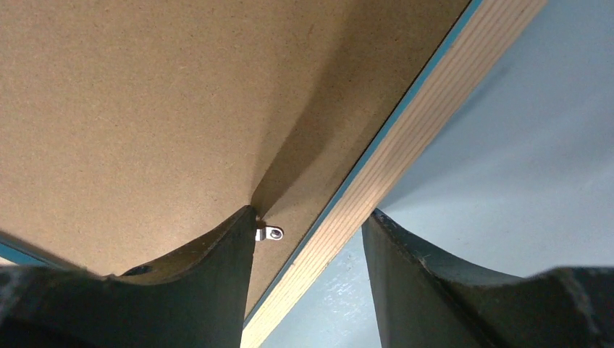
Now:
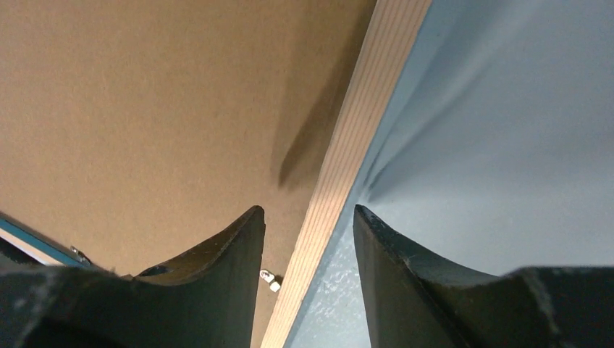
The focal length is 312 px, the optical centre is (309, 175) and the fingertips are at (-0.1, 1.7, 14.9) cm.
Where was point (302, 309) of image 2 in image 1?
[313, 287]
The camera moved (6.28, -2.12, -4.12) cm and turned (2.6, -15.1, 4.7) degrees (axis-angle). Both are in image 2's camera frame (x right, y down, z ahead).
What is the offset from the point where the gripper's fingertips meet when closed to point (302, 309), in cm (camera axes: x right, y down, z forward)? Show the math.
In image 1: (313, 287)
Lens distortion: small
Corrected for the turn = (313, 287) rotated by (-2.6, 15.1, -4.7) degrees = (409, 304)
Parallax in x = 409 − 302 = 107 px
Pixels from centre = 409 − 309 = 100 px
Depth = (focal length × move right − pixels from centre × move ahead) / parallax = (312 × 6.28 − 100 × (-4.12)) / 107 = (1959.36 − (-412)) / 107 = 2371.36 / 107 = 22.2 cm
Right of the camera = (x − centre x) × depth / focal length = (302 − 309) × 22.2 / 312 = -0.5 cm
Down from the camera = (y − centre y) × depth / focal length = (309 − 175) × 22.2 / 312 = 9.5 cm
From the fingertips = (right, down, depth) − fingertips = (-0.5, 9.5, 22.2) − (-0.1, 1.7, 14.9) = (-0.4, 7.8, 7.3) cm
Between the fingers? no
